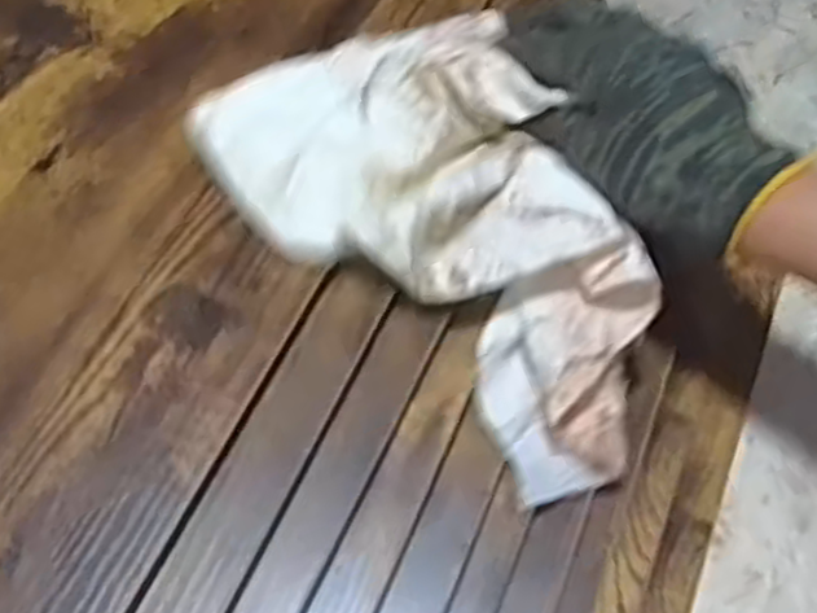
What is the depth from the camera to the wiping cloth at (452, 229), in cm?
44.6
